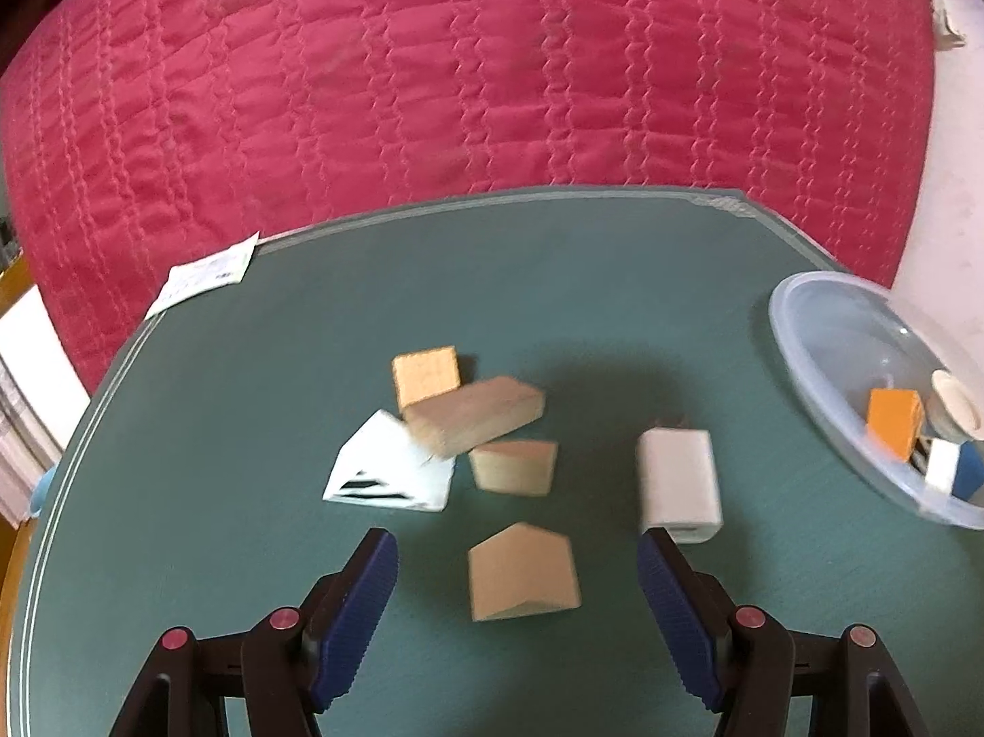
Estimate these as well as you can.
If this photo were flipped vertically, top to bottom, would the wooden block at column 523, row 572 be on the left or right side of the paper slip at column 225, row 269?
right

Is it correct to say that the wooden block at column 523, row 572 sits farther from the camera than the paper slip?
no

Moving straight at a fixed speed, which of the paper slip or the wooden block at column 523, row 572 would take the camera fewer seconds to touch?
the wooden block

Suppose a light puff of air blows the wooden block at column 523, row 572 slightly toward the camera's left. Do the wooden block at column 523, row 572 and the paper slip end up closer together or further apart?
closer together

